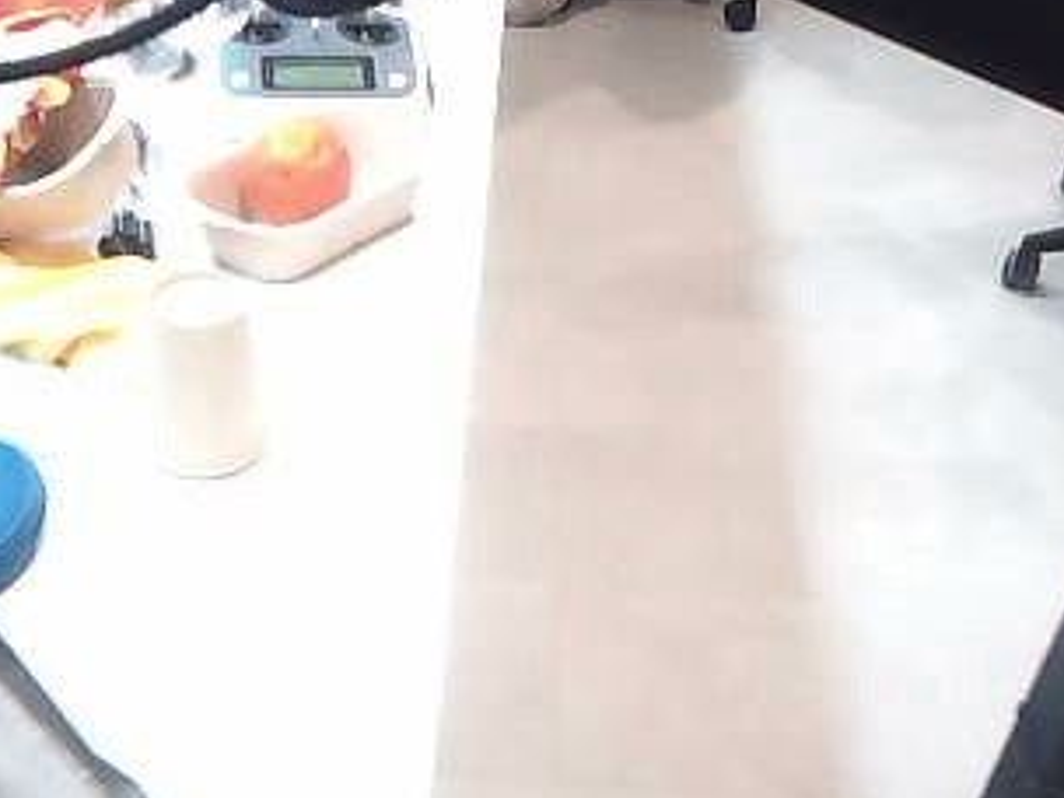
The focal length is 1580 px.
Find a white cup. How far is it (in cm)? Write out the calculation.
Pixel: (204, 379)
Endpoints: (190, 274), (220, 478)
Span in pixels = sqrt((220 - 190)^2 + (478 - 274)^2) = 206 px
Actual span ≈ 11.5 cm
Depth = focal length * actual span / span in pixels = 1580 * 11.5 / 206 = 88.2 cm
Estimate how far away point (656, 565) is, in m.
2.05
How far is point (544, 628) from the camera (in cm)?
194.8
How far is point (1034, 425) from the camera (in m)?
2.33
